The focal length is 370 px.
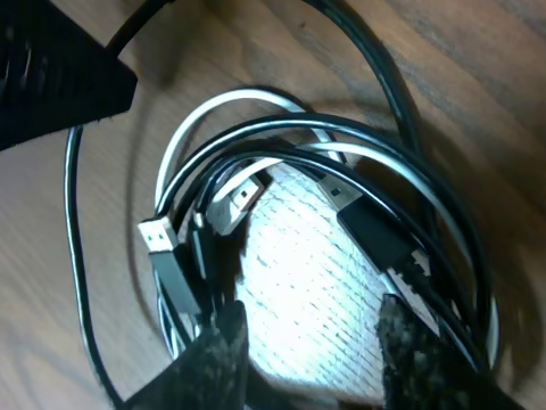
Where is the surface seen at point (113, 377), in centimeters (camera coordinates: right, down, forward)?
(-8.6, 9.4, 20.8)

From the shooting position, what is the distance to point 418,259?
10.3 centimetres

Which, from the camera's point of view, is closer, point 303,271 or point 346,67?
point 346,67

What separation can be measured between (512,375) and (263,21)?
14.5cm

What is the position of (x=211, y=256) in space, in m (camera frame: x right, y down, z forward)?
(-0.022, 0.019, 0.138)

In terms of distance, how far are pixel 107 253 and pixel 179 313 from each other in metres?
0.064

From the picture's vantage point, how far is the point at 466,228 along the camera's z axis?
0.326 ft

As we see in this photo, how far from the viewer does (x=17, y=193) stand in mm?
214

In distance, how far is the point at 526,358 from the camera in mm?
110

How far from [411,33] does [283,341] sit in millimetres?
122

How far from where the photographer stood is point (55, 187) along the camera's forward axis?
198 mm

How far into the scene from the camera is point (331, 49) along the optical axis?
120 mm

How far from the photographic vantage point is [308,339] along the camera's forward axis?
14.5 centimetres

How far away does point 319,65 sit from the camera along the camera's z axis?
123mm

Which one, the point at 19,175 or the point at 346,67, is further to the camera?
the point at 19,175

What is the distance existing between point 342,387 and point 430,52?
124 mm

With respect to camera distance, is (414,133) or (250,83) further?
(250,83)
